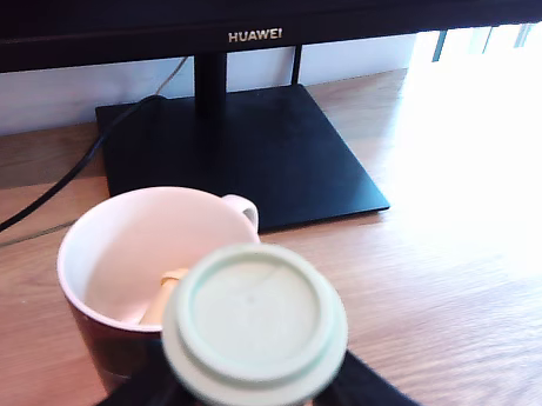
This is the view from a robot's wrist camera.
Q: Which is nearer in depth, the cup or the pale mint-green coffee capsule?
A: the pale mint-green coffee capsule
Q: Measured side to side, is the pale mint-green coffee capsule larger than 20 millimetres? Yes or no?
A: yes
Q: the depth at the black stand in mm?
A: 408 millimetres
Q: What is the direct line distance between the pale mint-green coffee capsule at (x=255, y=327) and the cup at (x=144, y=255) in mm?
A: 172 millimetres
